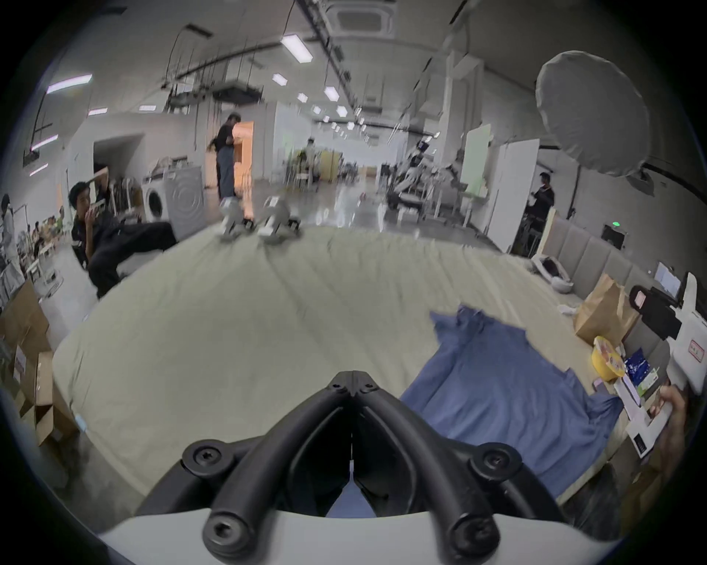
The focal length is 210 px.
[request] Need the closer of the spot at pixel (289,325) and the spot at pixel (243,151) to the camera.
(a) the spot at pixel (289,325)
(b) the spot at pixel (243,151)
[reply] (a) the spot at pixel (289,325)
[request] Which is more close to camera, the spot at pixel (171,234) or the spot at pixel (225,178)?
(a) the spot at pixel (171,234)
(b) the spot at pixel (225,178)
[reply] (a) the spot at pixel (171,234)
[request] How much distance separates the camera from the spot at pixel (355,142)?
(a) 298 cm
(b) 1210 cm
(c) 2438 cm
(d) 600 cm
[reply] (d) 600 cm
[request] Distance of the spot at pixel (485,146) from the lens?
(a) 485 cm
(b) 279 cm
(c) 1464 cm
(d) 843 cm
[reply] (b) 279 cm
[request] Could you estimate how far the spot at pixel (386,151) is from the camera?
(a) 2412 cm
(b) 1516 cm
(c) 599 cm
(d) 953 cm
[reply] (c) 599 cm
